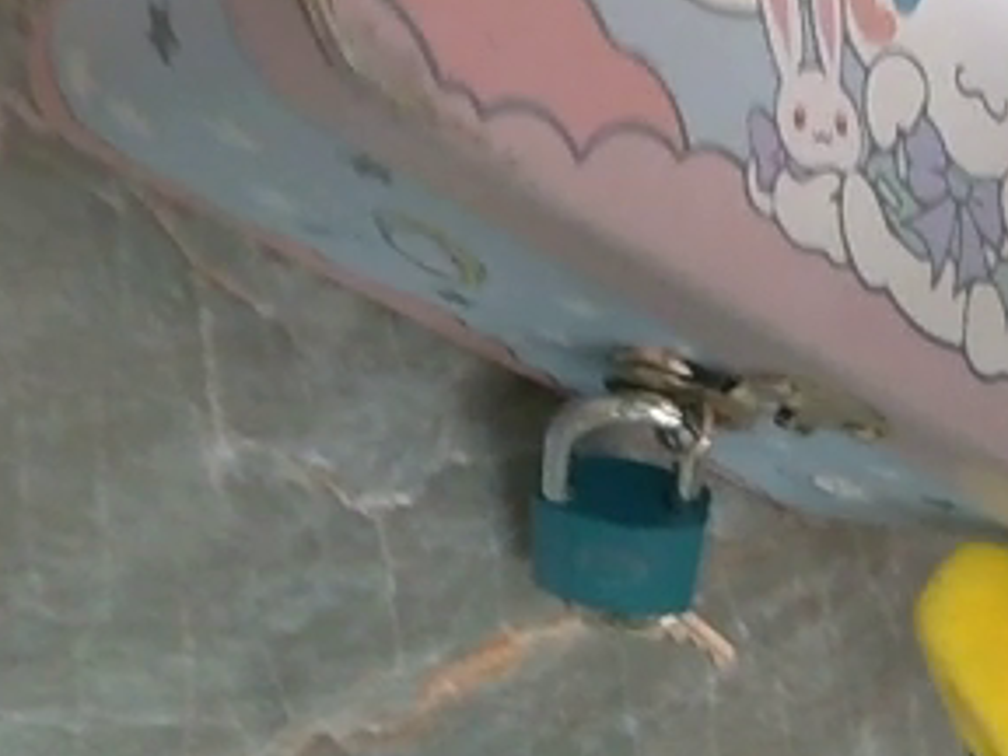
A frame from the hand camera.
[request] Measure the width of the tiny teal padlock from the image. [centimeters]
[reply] About 2.5 cm.
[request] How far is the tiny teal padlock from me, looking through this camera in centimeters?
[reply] Approximately 19.5 cm.
